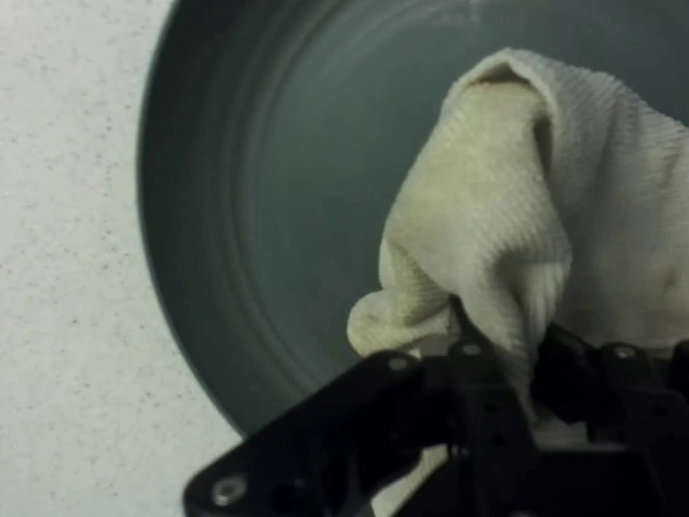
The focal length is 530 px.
Prompt: Range to the towel located at (480, 179) in cm? Just the number.
Response: 15.0

Prompt: Range to pixel (75, 418) in cm? Just the number.
Response: 29.6

Prompt: Range to pixel (622, 130) in cm? Just the number.
Response: 16.1

Prompt: Range to pixel (362, 497) in cm? Just the number.
Response: 10.9

